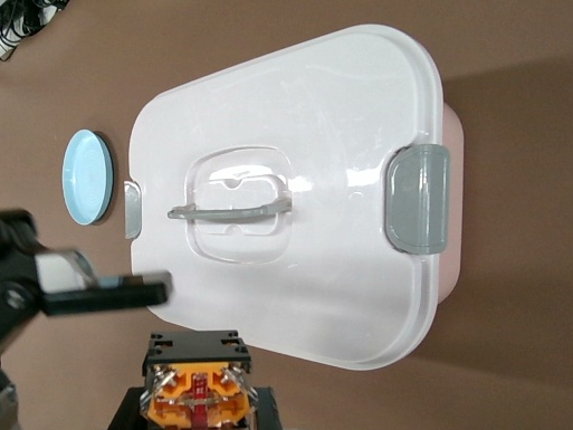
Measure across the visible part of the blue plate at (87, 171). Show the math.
Actual size ≈ 17.9 cm
Edge pixels: (88, 131), (88, 223)
Size in the image = 223 - 131 = 92 px
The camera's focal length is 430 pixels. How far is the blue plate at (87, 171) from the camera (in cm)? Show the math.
Depth = focal length × actual size / size in the image = 430 × 17.9 / 92 = 83.7 cm
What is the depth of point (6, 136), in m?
1.197
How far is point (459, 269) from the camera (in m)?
0.388
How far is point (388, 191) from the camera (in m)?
0.273
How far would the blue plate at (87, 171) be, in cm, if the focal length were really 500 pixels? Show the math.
Depth = focal length × actual size / size in the image = 500 × 17.9 / 92 = 97.3 cm
